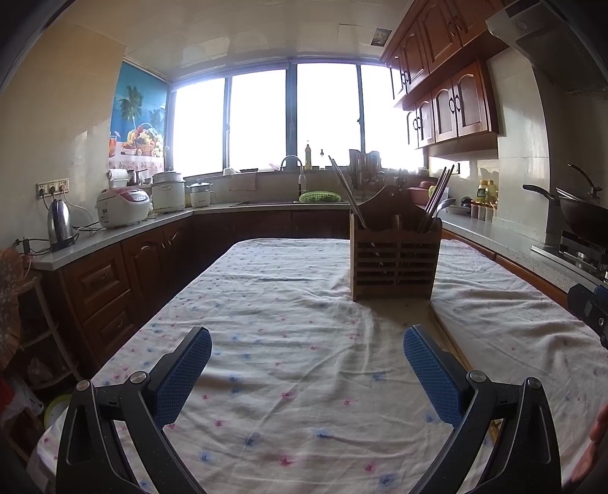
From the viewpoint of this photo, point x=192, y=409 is 0.17 metres away.
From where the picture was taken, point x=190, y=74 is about 1.66 metres away.
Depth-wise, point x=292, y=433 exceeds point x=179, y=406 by 0.09 metres.
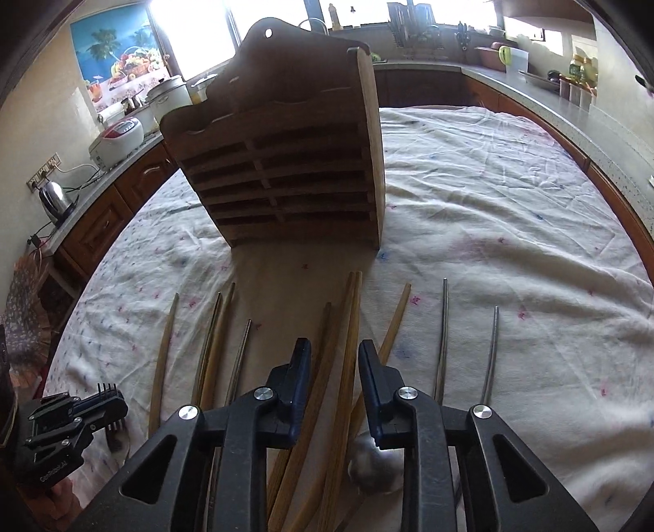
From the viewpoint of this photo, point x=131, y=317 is 0.19 metres away.
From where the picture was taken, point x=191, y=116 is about 0.13 metres away.
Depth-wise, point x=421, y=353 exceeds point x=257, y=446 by 0.07 metres.
